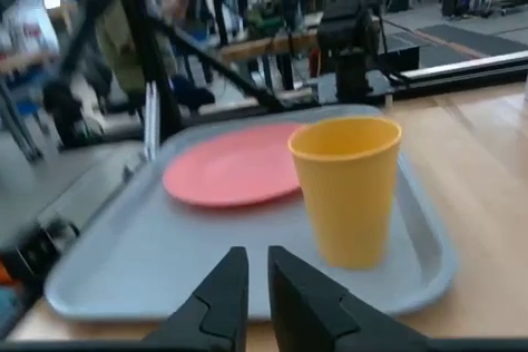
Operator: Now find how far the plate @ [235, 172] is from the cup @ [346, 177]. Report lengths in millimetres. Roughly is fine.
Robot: 275 mm
